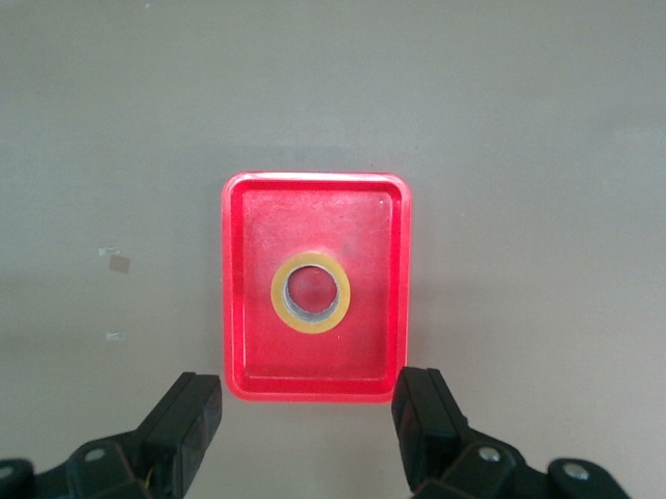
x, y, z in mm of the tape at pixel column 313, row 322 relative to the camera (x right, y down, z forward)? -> [-31, 103, 579]
